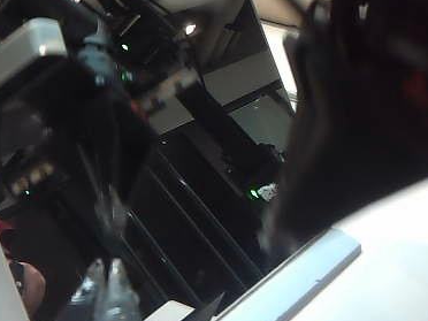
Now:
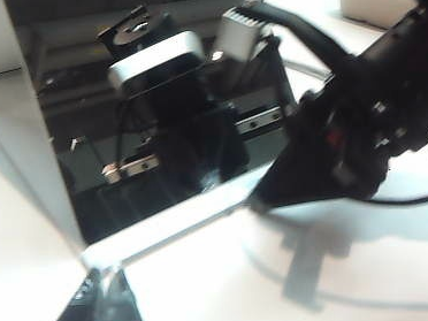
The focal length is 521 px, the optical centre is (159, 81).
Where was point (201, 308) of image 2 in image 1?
hidden
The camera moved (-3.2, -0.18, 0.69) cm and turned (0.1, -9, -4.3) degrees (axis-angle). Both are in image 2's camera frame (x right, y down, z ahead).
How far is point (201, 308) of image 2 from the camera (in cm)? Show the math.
In image 1: hidden, so can't triangulate
Estimated depth ≈ 27.2 cm
